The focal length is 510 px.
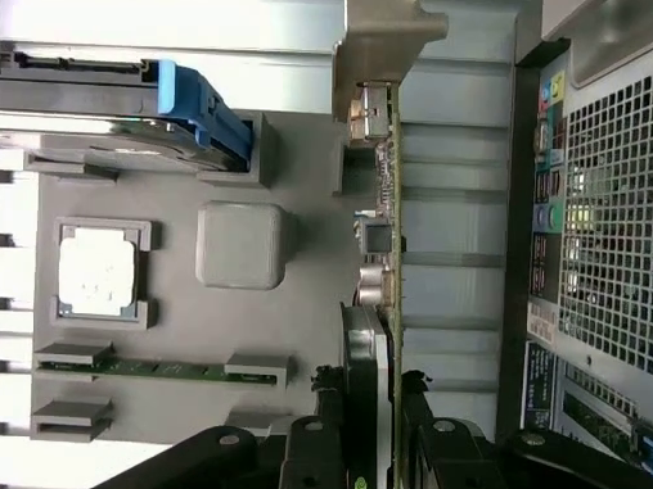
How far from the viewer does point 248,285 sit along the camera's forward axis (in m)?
0.172

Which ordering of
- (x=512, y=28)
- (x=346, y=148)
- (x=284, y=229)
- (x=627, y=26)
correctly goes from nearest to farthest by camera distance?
(x=284, y=229)
(x=627, y=26)
(x=346, y=148)
(x=512, y=28)

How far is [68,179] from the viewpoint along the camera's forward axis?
0.307 m

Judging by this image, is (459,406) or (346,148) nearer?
(346,148)

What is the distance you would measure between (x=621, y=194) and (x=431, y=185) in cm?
12.5

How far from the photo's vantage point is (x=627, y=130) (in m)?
0.198

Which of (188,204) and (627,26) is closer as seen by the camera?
(627,26)

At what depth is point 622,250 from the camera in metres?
0.199

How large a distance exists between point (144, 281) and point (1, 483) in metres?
0.164

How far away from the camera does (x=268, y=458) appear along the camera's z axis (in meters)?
0.103

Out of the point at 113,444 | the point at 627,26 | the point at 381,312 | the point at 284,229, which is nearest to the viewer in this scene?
the point at 381,312

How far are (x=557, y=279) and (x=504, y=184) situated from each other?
75 mm

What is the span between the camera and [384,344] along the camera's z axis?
0.135 metres

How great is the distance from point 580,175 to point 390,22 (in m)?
0.163

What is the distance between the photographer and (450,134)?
30.9 cm

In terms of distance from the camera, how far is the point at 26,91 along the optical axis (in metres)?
0.159

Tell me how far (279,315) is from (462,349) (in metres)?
0.116

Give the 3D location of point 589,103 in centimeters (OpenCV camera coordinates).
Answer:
(12.3, -6.6, 23.0)

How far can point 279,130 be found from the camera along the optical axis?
1.007 feet

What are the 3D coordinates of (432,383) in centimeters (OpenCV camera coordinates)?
(6.7, 8.7, 31.7)

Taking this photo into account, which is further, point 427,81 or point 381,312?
point 427,81

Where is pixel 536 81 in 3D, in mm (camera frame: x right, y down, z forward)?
(122, -95, 288)

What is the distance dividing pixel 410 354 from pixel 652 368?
0.502 feet
